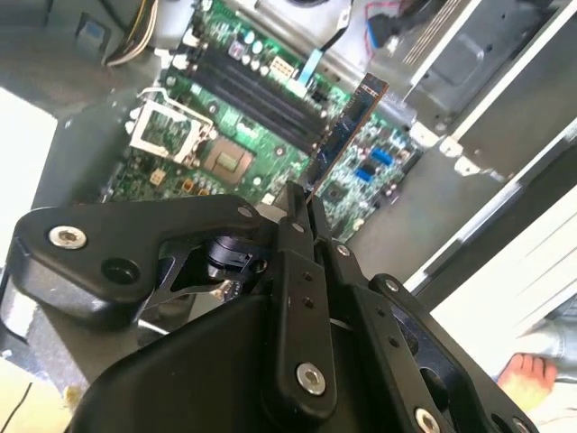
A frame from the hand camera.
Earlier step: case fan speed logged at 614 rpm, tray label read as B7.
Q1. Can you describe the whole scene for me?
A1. A black gripper with silver screws reaches over an open metal case with a green circuit board inside. The board has dark slots, small blue parts and a few cables around it. Part of a person's hand shows near the lower right edge.

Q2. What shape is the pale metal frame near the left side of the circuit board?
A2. It is a roughly square, open frame.

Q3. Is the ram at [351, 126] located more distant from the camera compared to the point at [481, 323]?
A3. No

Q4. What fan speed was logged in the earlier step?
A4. 614 rpm

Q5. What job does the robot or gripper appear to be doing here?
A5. Handling a computer memory stick

